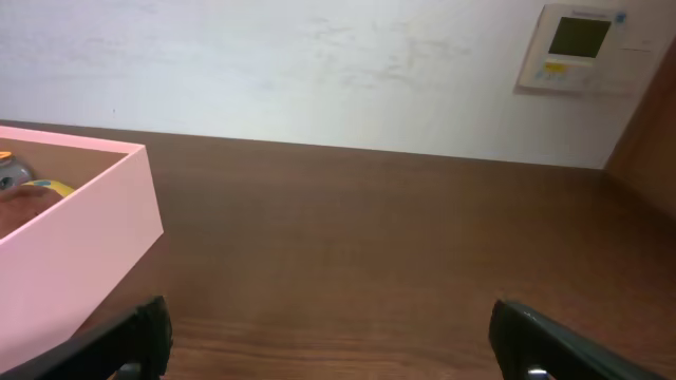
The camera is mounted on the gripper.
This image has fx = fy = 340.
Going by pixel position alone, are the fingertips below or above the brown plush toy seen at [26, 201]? below
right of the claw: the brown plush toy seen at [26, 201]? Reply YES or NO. NO
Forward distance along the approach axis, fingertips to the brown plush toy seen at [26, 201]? 5.8 inches
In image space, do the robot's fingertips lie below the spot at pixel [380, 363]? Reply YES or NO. NO
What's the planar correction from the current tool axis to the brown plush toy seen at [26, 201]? left 8.8 inches / down 1.5 inches
